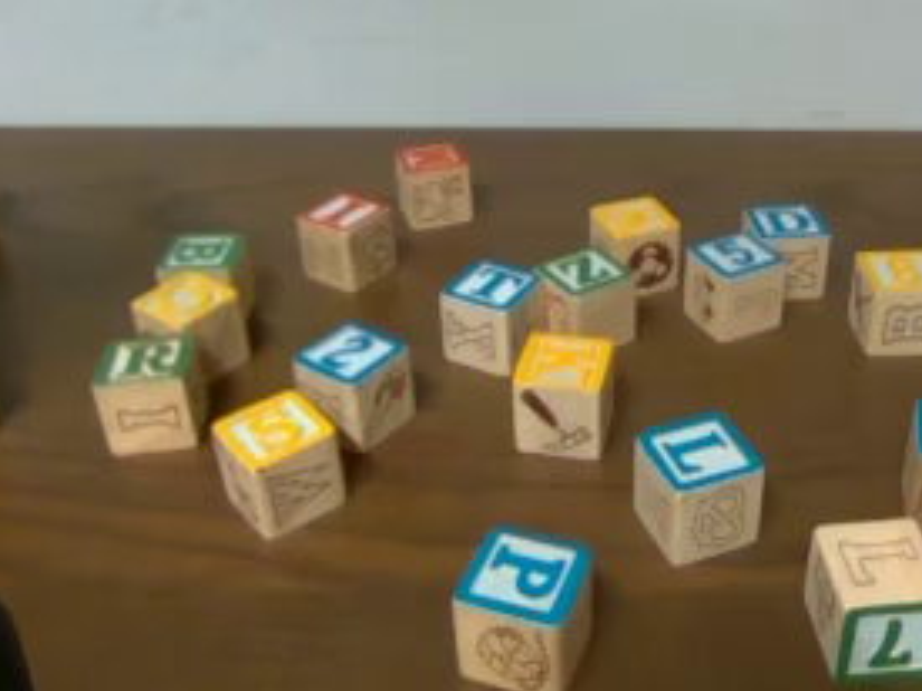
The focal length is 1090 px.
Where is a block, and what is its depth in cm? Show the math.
Location: (521, 608)
Endpoints: (507, 688), (538, 533)
Apparent size = √((538 − 507)² + (688 − 533)²) = 158 px
Physical size ≈ 4.2 cm
Distance = focal length × physical size / apparent size = 1090 × 4.2 / 158 = 29.0 cm
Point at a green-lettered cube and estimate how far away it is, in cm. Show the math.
Location: (880, 588)
Endpoints: (875, 521), (885, 678)
Apparent size = √((885 − 875)² + (678 − 521)²) = 157 px
Physical size ≈ 4.2 cm
Distance = focal length × physical size / apparent size = 1090 × 4.2 / 157 = 29.2 cm
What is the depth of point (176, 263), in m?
0.44
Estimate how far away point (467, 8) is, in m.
0.59
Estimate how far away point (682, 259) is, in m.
0.49
